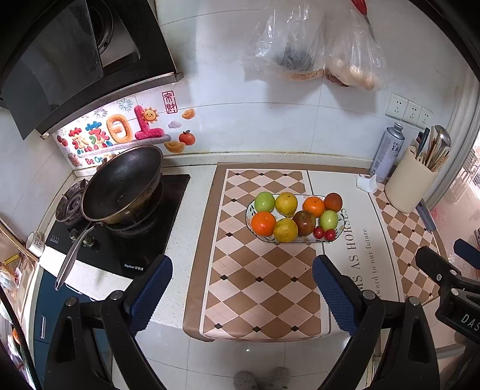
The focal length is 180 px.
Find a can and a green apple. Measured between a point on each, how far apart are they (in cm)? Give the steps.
Can: at (392, 141), depth ≈ 43.6 cm
Green apple: at (264, 201), depth ≈ 47.2 cm
Offset in the image plane ≈ 49.3 cm
Depth offset = 47.2 − 43.6 = 3.6 cm
Total distance = √(offset in the image plane² + depth offset²) = √(49.3² + 3.6²) = 49.4 cm
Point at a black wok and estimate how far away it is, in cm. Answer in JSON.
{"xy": [122, 186], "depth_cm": 53.8}
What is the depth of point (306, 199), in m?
0.483
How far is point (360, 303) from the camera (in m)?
0.064
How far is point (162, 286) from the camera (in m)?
0.097
